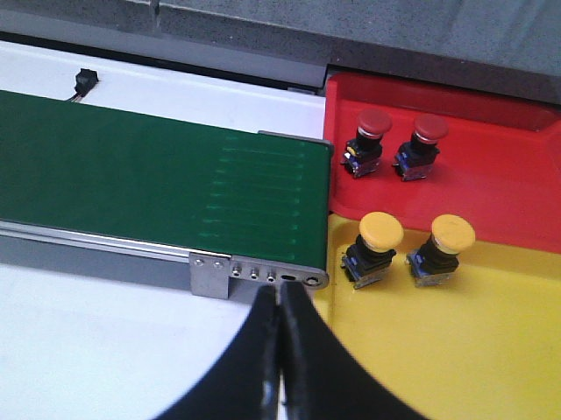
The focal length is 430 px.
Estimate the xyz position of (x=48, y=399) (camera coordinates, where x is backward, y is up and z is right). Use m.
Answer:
(-0.327, -0.150, -0.172)

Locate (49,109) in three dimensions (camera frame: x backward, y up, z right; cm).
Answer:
(-42.3, 8.8, -22.2)

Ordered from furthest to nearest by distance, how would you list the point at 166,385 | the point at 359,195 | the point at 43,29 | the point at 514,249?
the point at 43,29
the point at 359,195
the point at 514,249
the point at 166,385

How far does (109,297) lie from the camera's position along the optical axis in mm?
383

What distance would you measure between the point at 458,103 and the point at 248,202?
0.361m

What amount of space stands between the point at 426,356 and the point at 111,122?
0.360 meters

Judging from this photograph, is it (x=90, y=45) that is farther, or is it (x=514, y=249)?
(x=90, y=45)

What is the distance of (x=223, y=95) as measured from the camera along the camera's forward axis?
1.908 feet

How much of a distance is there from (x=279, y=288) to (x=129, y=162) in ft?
0.578

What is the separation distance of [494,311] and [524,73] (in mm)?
300

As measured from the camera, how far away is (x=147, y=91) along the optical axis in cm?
57.0

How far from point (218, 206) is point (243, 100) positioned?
0.820 feet

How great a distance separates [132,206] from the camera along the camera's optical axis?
1.186ft

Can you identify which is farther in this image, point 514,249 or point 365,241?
point 514,249

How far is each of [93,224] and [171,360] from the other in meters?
0.127

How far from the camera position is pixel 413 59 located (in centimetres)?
53.4

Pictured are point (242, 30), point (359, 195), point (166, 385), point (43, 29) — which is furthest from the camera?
point (43, 29)

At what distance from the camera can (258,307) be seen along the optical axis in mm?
97

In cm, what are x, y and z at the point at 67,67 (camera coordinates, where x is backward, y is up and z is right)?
(-58.3, 17.7, -28.2)

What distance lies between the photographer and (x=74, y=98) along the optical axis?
54.4 centimetres

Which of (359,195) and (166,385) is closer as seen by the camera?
(166,385)

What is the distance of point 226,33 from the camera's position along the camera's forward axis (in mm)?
543

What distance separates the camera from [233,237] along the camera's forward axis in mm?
354
